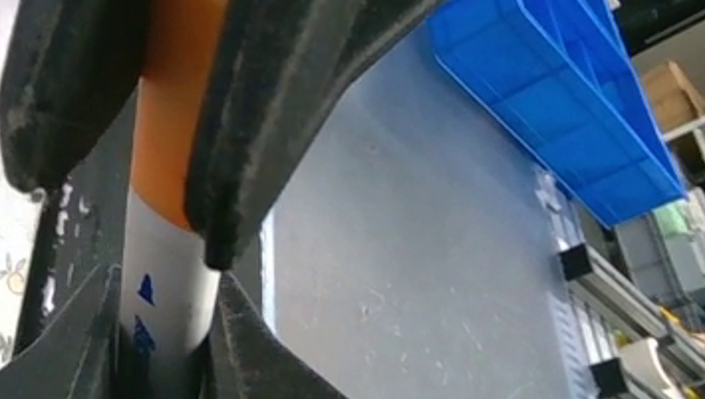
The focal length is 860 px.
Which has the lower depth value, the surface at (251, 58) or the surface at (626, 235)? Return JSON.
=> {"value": "surface at (251, 58)"}
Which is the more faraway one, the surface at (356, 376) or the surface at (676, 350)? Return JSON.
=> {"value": "surface at (676, 350)"}
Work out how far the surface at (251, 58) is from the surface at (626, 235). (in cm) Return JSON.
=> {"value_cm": 432.5}
